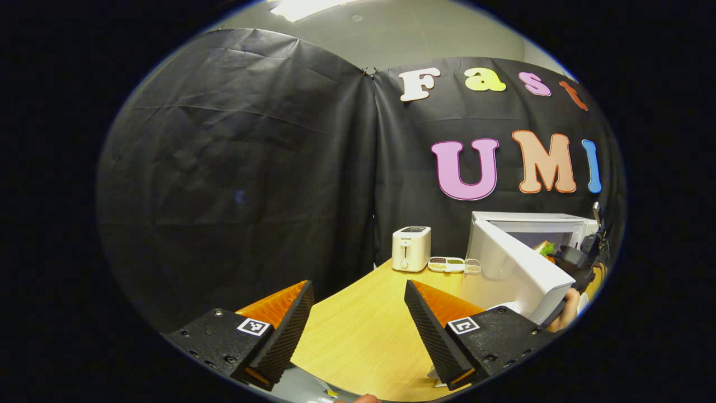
viewer distance to the desk near (364, 330) (inches): 10.8
real distance the toaster near (411, 248) to the surface at (390, 206) (inches): 13.1
depth to the toaster near (411, 248) (inches): 22.9
the surface at (337, 243) camera distance (inches): 27.5
the surface at (307, 257) depth estimate (inches): 22.6
which nearer the surface at (353, 316) or the surface at (390, 206): surface at (353, 316)
